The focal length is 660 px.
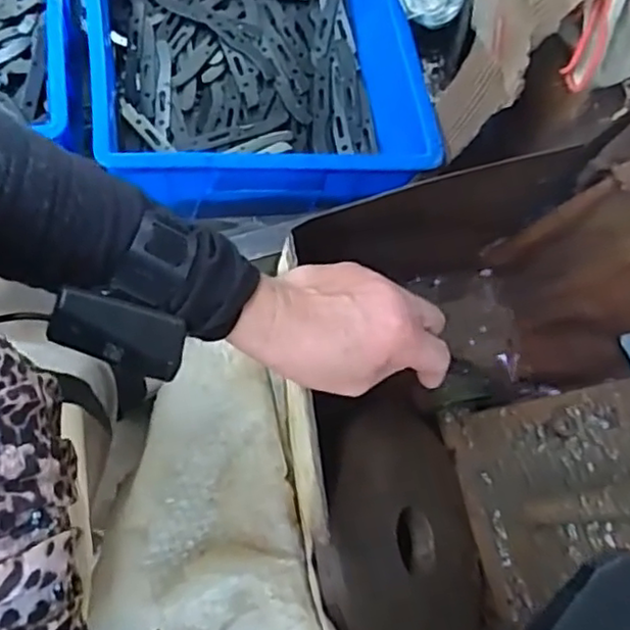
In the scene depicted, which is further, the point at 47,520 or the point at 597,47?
the point at 597,47

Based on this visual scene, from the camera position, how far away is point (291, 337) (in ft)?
1.274

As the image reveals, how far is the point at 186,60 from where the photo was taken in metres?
0.676

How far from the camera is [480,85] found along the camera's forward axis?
0.548m

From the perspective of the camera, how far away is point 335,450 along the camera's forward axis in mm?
483

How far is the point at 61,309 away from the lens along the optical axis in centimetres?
31.6

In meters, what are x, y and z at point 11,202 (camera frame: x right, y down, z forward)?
(-0.146, -0.054, 0.290)

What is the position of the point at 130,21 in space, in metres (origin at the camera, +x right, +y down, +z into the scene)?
(-0.204, -0.319, 0.671)

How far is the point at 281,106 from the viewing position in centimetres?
67.9

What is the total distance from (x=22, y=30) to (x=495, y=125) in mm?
491

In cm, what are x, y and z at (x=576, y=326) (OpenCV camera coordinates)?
(20.4, 0.6, 59.4)

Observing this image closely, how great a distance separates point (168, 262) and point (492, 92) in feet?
1.050

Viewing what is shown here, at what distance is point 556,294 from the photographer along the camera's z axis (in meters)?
0.587

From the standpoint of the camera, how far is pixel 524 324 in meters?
0.662

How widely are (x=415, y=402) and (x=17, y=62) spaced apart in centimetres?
51.8

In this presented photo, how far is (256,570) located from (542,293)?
13.08 inches

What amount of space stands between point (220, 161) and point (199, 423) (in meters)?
0.224

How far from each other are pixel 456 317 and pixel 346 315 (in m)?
0.311

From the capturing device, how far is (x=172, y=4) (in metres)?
0.685
